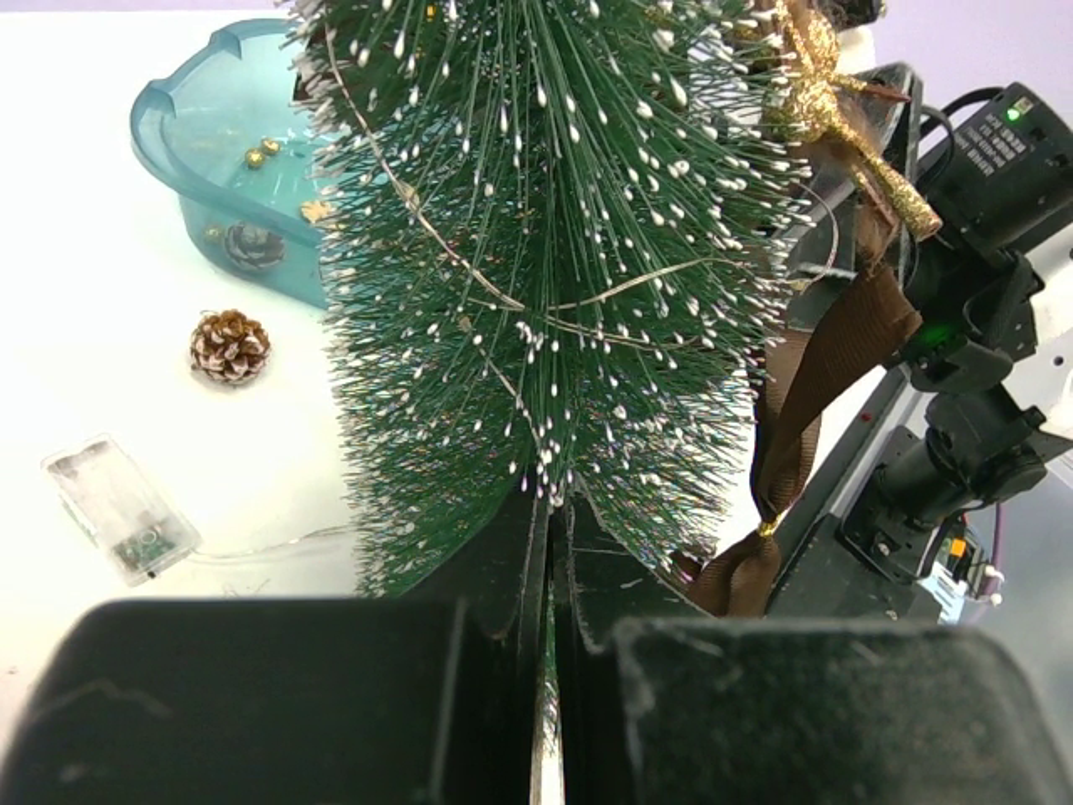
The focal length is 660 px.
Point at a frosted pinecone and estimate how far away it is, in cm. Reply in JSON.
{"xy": [230, 344], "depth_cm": 37.7}
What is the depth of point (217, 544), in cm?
34.0
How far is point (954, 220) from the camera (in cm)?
28.9
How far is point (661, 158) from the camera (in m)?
0.113
